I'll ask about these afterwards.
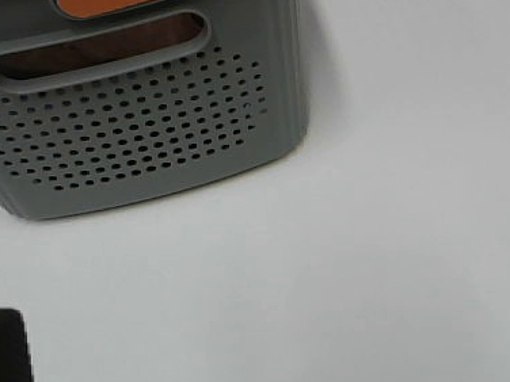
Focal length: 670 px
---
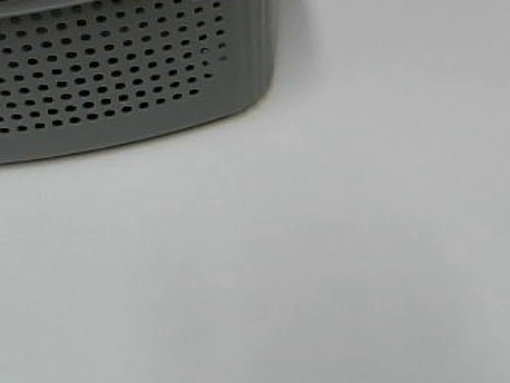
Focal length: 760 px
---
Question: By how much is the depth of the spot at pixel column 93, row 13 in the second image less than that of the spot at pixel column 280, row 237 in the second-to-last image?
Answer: 0.065 m.

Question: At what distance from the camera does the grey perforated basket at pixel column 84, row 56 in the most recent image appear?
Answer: 0.403 m.

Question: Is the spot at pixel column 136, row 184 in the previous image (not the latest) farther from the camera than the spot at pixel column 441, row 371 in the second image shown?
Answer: Yes.

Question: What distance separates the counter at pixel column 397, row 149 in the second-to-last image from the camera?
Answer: 0.480 m.

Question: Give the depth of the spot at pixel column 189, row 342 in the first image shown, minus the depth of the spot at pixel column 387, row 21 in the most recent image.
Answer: -0.128 m.

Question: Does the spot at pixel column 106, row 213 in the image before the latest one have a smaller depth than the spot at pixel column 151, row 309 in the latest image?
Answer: No.

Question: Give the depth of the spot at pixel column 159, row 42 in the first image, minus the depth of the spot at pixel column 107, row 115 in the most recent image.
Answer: -0.060 m.

